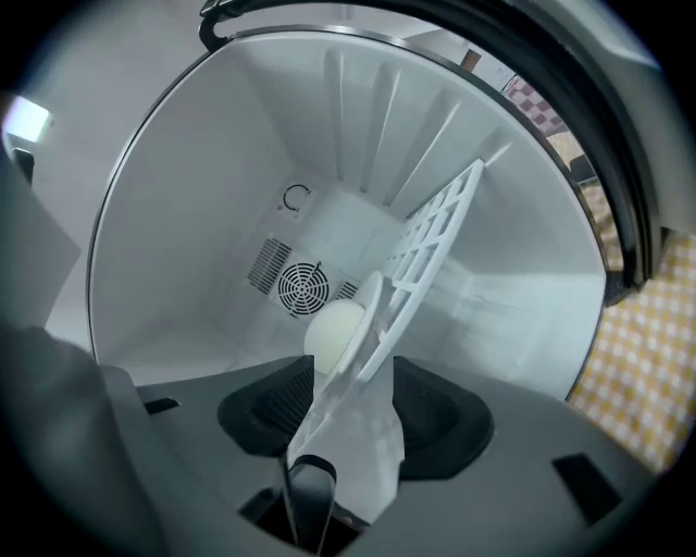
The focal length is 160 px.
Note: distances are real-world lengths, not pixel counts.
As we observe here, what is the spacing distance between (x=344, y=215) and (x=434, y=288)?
7.46 inches

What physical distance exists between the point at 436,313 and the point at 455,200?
0.211m

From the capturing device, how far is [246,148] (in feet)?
0.488

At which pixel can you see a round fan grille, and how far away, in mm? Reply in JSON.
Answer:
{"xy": [301, 285], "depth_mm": 247}

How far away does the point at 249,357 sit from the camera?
258mm

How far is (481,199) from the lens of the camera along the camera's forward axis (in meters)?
0.117

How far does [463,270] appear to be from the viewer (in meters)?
0.253

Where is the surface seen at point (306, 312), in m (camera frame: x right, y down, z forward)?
(-0.066, 0.054, 0.252)

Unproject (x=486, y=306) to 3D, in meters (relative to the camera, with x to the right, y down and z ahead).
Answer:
(0.209, 0.042, 0.204)

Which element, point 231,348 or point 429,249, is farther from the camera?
point 231,348

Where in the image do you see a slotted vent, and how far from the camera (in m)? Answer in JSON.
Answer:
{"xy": [266, 264], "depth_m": 0.255}

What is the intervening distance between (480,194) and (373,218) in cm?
15.8

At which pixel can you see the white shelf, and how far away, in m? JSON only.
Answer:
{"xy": [440, 223], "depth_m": 0.109}

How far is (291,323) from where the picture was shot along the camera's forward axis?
0.257 m

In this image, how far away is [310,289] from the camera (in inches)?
9.74

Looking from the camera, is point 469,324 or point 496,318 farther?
point 469,324

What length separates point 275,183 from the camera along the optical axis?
9.14 inches

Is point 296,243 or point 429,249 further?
point 296,243

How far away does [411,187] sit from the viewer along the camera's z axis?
0.164 m

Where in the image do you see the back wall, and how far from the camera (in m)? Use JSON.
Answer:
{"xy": [326, 234], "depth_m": 0.252}

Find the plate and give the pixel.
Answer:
[336, 335]

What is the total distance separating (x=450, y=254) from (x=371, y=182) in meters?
0.171
